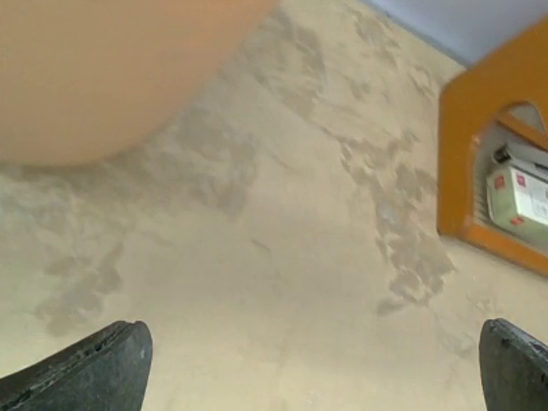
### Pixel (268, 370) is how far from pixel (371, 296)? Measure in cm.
~12.3 centimeters

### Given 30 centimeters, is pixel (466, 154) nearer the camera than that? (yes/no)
no

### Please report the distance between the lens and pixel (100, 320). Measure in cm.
~39.8 centimeters

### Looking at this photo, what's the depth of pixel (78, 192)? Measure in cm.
~42.0 centimeters

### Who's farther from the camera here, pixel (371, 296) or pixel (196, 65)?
pixel (371, 296)

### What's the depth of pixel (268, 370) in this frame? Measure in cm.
~44.3 centimeters

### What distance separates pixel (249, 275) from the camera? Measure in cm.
~46.3 centimeters

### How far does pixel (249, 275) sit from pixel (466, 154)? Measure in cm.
~26.9 centimeters

